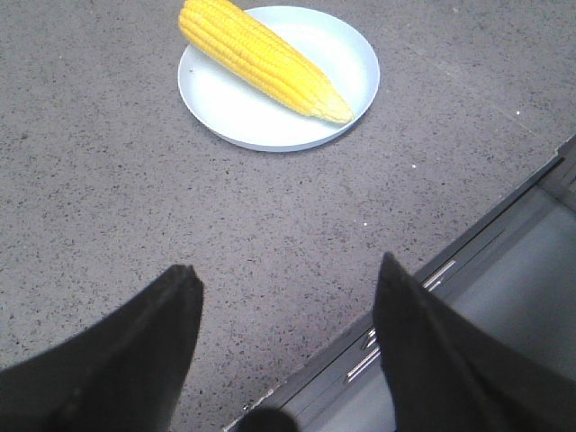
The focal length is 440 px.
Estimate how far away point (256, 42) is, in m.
0.374
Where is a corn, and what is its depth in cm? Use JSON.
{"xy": [217, 26], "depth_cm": 38.1}
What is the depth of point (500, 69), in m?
0.430
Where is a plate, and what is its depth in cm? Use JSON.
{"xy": [232, 108], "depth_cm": 39.8}
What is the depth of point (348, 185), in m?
0.356
